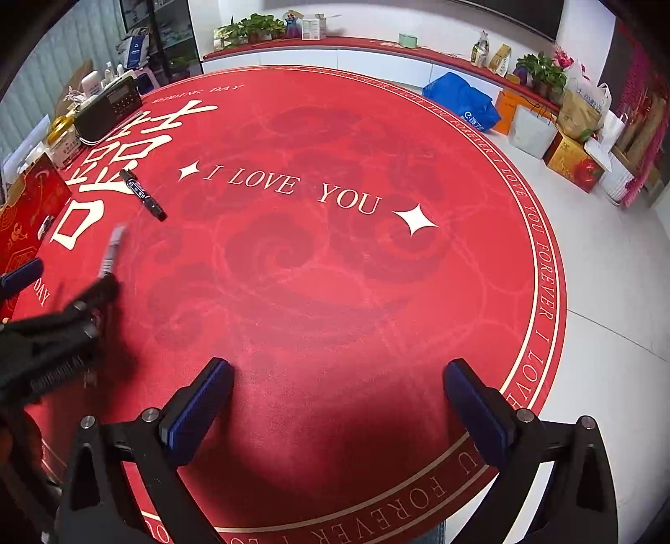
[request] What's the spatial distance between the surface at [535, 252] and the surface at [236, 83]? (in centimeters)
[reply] 46.4cm
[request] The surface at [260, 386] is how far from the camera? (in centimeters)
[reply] 11.0cm
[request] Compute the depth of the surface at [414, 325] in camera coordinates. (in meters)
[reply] 0.124m
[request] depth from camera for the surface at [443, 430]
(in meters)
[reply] 0.100m
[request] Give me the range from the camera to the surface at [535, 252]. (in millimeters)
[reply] 147mm
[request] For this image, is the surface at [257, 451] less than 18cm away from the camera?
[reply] yes
